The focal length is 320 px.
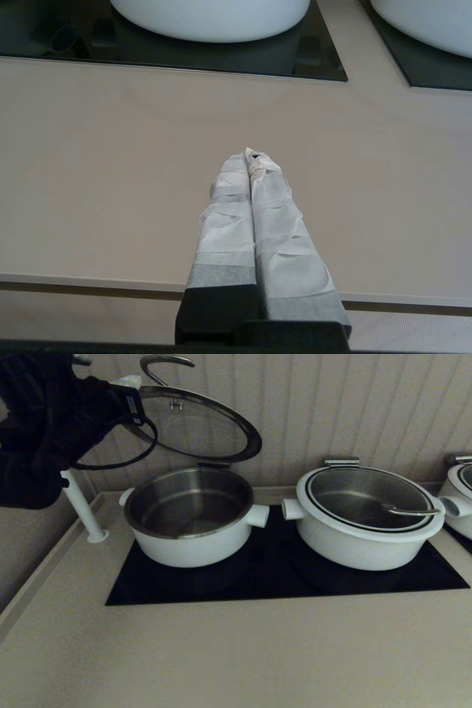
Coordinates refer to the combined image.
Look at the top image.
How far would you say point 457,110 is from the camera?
1.244ft

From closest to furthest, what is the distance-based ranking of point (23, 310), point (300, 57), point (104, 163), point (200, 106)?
point (23, 310) < point (104, 163) < point (200, 106) < point (300, 57)

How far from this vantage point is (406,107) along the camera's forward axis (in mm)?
375

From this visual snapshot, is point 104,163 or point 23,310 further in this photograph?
point 104,163

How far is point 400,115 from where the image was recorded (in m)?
0.366

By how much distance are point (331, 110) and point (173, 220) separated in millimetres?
221

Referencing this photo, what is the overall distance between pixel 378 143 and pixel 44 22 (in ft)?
1.520

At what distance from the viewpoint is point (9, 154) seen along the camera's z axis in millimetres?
289

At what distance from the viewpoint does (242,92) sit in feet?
1.207

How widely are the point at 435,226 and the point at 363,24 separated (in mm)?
349

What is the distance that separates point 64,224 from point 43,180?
2.15 inches

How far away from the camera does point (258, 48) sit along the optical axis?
1.386ft

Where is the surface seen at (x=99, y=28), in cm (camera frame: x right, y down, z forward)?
(-18.9, -20.6, 42.7)

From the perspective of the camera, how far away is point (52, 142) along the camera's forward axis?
302 mm

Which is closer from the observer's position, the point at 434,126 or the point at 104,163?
the point at 104,163

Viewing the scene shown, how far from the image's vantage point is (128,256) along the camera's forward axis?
0.239 meters

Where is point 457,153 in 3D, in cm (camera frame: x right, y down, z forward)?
(22.9, -2.4, 33.5)

